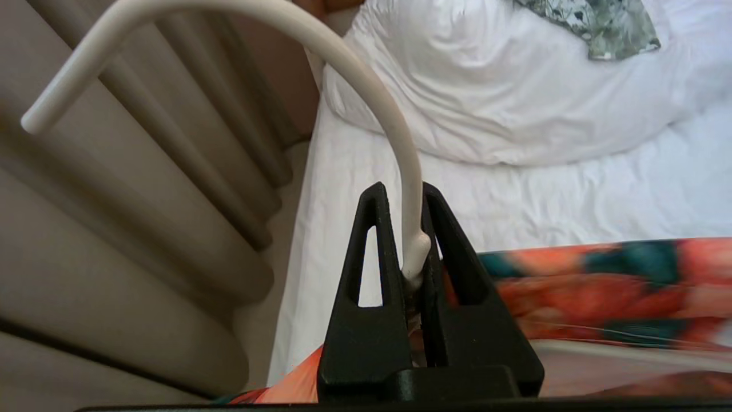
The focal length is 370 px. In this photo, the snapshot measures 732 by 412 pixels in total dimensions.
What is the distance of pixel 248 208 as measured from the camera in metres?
1.906

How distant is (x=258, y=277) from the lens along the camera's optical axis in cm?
178.0

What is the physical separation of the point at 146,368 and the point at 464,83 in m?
1.189

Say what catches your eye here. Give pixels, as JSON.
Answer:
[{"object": "hook", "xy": [320, 40]}]

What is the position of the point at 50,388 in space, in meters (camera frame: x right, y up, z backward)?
(-0.710, -0.394, -0.832)

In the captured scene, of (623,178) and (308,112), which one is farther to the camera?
(308,112)

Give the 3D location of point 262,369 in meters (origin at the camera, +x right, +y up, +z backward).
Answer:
(-0.454, -0.680, -1.612)

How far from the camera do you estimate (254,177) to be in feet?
6.256

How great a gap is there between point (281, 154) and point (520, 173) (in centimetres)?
153.5

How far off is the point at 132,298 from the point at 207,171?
716 millimetres

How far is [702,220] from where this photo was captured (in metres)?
0.761

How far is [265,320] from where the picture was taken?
176.2cm

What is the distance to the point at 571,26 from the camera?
806mm

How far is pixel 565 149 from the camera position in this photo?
91.8cm

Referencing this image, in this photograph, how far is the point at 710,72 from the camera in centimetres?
88.4

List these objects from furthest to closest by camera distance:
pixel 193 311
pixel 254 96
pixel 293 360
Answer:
1. pixel 254 96
2. pixel 193 311
3. pixel 293 360

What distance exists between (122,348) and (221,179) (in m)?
0.859

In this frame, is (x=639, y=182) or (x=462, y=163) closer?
(x=639, y=182)
